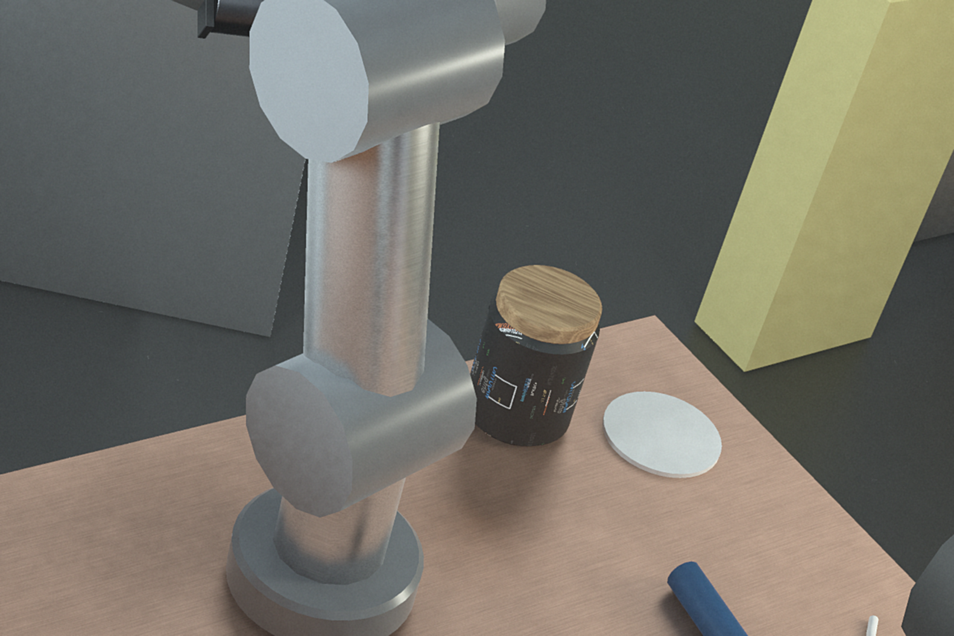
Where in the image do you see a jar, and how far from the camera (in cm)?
[534,354], 132.7 cm

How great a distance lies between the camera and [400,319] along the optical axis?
108.4 cm

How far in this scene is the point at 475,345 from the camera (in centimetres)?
252.3

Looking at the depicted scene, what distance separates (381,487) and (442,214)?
1.643 metres

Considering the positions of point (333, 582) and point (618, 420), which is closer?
point (333, 582)

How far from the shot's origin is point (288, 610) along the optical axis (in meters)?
1.169

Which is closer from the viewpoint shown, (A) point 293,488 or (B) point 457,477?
(A) point 293,488

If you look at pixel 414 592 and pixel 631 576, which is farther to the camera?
pixel 631 576

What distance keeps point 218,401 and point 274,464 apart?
1.203 m

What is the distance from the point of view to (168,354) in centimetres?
237.4

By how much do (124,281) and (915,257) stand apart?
4.091 feet

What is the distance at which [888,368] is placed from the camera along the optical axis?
2.691m

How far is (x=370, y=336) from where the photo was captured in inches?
42.58

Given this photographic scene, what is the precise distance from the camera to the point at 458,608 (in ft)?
4.083

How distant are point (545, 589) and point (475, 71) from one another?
403 millimetres

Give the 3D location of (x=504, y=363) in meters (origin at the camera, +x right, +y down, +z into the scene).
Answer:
(0.019, 0.032, 1.342)

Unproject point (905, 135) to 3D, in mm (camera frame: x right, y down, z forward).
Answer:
(553, -235, 2456)

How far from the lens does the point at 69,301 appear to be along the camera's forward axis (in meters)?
2.413
